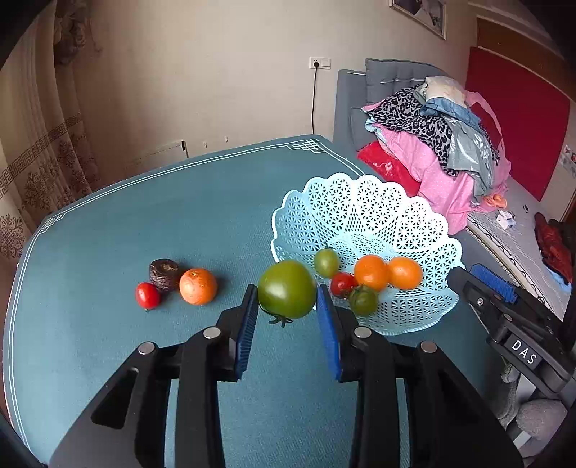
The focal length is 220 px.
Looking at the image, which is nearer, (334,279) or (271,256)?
(334,279)

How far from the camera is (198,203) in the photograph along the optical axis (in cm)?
33.2

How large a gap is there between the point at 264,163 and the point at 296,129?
4.112 ft

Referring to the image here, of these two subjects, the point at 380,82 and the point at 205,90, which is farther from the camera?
the point at 380,82

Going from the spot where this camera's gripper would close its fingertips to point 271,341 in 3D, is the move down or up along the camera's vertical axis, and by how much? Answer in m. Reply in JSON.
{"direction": "down", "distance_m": 0.065}

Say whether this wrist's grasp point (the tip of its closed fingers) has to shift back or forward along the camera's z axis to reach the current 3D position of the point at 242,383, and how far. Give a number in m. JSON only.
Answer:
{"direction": "forward", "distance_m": 0.035}

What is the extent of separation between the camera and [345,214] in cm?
29.4

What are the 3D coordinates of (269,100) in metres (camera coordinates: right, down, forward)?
(-0.108, -0.893, 1.260)

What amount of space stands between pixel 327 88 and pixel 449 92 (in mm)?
890

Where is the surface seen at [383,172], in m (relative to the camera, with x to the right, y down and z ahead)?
(0.636, -0.419, 1.304)

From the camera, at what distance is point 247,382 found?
16.7 centimetres

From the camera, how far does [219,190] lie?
1.165 ft

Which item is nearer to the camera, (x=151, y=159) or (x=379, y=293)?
(x=379, y=293)

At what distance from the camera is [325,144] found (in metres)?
0.492

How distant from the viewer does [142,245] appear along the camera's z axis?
10.50 inches

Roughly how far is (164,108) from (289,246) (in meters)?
1.288

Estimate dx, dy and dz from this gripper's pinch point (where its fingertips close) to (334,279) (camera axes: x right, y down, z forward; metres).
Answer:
(0.049, 0.008, 0.086)

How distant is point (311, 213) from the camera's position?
0.277m

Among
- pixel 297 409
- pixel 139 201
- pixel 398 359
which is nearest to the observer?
pixel 398 359

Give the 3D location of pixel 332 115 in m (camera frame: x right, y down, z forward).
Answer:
(0.365, -0.949, 1.527)

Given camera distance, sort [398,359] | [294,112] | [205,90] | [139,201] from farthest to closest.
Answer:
[294,112], [205,90], [139,201], [398,359]

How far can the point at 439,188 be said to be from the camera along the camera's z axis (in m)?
0.958

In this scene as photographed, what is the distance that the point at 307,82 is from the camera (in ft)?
4.158

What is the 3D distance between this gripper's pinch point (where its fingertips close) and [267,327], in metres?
0.094

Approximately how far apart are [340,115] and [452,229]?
113.3 cm

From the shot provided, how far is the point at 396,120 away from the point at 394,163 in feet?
1.001

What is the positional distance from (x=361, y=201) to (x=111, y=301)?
35.9cm
